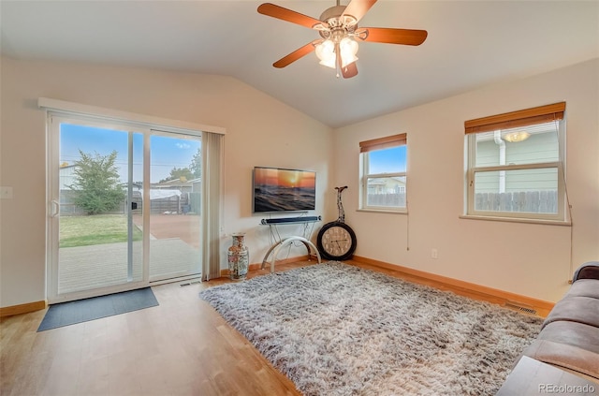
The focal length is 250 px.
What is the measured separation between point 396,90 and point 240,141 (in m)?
2.27

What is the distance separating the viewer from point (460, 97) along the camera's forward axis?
3164 millimetres

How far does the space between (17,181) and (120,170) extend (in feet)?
2.72

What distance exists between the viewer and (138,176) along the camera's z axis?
3100 millimetres

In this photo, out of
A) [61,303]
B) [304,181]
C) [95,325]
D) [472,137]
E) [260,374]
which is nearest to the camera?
[260,374]

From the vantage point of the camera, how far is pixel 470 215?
3135 mm

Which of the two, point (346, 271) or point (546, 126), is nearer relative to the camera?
point (546, 126)

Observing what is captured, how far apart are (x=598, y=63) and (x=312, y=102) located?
10.0 feet

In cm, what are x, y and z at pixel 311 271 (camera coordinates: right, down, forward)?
(17, 108, 373)

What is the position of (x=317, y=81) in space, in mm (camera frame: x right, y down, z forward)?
(246, -1561, 3406)

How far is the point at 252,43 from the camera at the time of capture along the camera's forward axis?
2.74 meters

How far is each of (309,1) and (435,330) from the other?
9.75 feet

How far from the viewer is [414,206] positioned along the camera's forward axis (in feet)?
12.1

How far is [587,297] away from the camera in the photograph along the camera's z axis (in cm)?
148

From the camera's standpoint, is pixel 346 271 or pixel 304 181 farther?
pixel 304 181

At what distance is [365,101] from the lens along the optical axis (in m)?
3.70

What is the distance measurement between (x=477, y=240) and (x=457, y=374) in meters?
1.97

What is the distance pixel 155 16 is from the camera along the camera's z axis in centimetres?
210

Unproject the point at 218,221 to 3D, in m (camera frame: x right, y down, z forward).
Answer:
(-1.12, 0.32, 3.50)

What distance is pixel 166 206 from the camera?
3.31 metres

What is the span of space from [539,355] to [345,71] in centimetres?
208

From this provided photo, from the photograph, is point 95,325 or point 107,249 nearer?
point 95,325

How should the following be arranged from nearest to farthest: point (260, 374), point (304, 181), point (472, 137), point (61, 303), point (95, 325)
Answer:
point (260, 374)
point (95, 325)
point (61, 303)
point (472, 137)
point (304, 181)
